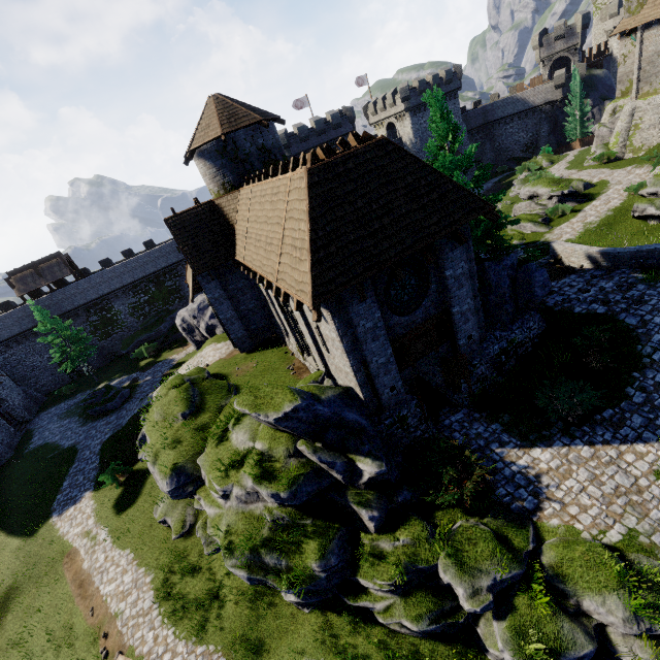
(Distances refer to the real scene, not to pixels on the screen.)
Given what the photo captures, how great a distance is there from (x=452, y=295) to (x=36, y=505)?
97.8 feet

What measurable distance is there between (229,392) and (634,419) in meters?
17.1

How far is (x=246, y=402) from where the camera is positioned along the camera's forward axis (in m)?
11.3

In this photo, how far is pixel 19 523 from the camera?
71.7ft

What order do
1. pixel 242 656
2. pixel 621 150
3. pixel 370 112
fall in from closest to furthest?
pixel 242 656 < pixel 621 150 < pixel 370 112

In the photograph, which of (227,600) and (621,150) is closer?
(227,600)

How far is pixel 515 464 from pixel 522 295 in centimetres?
687

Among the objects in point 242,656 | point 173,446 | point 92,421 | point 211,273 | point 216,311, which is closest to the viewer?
point 242,656

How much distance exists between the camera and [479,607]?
28.7 ft

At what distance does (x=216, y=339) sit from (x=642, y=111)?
43209 millimetres

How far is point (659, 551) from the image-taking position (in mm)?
8695

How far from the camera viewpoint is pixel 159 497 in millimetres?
18484

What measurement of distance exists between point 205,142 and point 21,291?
3594 cm

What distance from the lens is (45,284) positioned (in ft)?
128

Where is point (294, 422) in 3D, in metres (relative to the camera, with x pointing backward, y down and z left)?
(-10.71, 3.00, 1.15)

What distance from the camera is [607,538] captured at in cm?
916

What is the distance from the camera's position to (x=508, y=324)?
13781mm

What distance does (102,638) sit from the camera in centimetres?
1402

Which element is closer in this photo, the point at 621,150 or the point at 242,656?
the point at 242,656

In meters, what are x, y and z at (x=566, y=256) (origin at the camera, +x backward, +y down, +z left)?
(-18.11, -4.05, -12.99)

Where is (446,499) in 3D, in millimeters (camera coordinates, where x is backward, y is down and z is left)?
(-10195, 5241, -3584)

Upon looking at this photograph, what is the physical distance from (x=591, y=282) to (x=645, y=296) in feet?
7.28

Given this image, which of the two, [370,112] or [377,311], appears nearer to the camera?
[377,311]
